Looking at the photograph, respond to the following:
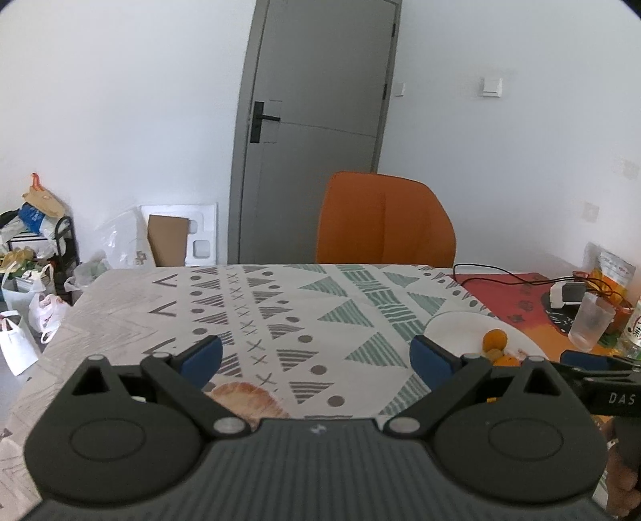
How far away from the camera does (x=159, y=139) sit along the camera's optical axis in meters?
1.345

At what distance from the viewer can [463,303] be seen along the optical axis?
506 millimetres

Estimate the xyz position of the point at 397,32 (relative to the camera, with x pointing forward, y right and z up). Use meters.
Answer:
(1.406, 0.500, 1.490)

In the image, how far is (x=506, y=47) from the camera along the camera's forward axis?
76.0 centimetres

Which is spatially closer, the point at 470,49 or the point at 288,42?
the point at 470,49

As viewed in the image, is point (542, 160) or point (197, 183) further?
point (197, 183)

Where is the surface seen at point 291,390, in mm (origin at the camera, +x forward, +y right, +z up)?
(295, -28, -129)

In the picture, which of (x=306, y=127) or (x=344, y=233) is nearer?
(x=344, y=233)

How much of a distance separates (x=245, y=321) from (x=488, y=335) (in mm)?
343

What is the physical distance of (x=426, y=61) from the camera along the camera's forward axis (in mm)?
1232

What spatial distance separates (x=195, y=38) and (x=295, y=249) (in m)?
1.428

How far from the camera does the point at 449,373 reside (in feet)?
0.314

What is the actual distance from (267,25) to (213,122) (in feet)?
2.121

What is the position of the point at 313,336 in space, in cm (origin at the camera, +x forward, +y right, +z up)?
(37.4, -0.7, -8.7)

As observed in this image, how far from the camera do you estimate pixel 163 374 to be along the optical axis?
0.079 meters

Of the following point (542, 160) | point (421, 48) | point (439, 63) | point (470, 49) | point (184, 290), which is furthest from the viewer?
point (421, 48)

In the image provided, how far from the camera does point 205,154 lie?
1467 millimetres

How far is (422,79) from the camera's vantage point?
130.1 cm

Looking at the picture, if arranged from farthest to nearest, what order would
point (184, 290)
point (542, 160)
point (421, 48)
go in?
1. point (421, 48)
2. point (542, 160)
3. point (184, 290)

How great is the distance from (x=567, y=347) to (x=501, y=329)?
0.769ft

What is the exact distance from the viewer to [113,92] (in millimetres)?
1126

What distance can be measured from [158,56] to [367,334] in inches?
67.00

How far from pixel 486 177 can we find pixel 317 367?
1.066 metres
